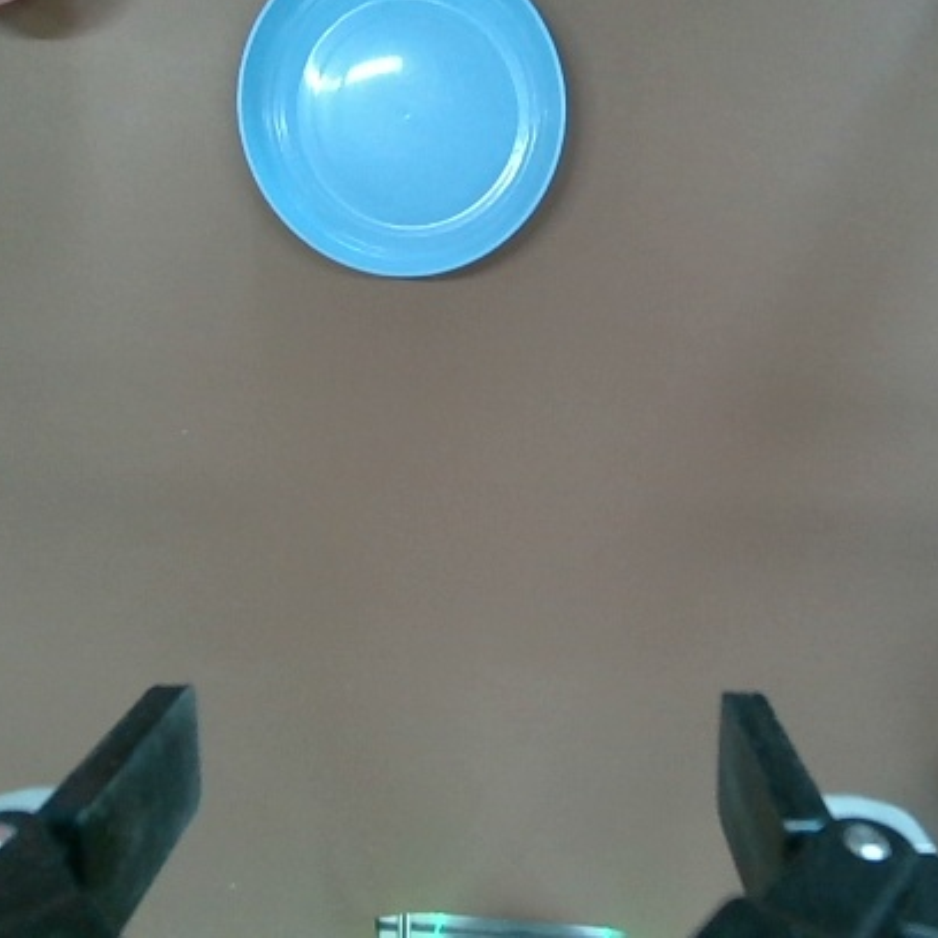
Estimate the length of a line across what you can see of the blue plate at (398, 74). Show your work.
True size ≈ 19.9 cm
Edges: (237, 104), (564, 104)
Size in the image = 564 - 237 = 327 px
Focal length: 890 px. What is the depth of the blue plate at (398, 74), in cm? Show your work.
Distance = focal length · true size / size in the image = 890 · 19.9 / 327 = 54.2 cm
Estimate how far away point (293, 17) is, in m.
0.54
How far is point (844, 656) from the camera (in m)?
0.62
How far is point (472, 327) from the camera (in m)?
0.58
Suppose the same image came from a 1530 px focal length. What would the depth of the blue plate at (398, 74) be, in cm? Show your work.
Distance = focal length · true size / size in the image = 1530 · 19.9 / 327 = 93.1 cm
